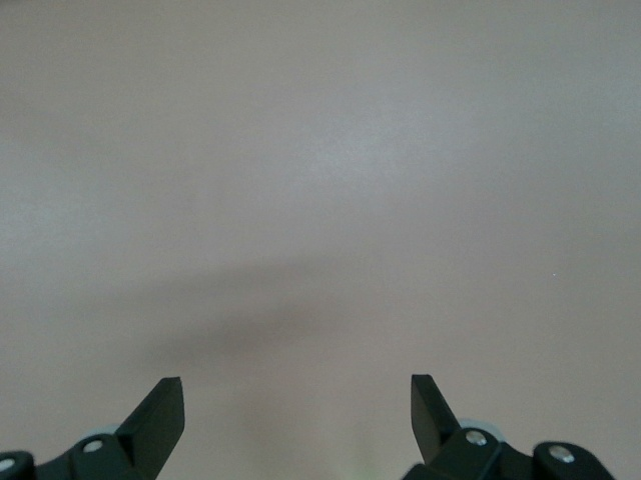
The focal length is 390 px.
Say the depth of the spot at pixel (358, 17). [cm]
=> About 59 centimeters.
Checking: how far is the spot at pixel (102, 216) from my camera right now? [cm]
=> About 63 centimeters.
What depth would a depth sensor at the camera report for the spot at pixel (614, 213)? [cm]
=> About 64 centimeters.
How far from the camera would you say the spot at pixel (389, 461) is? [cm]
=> About 68 centimeters.
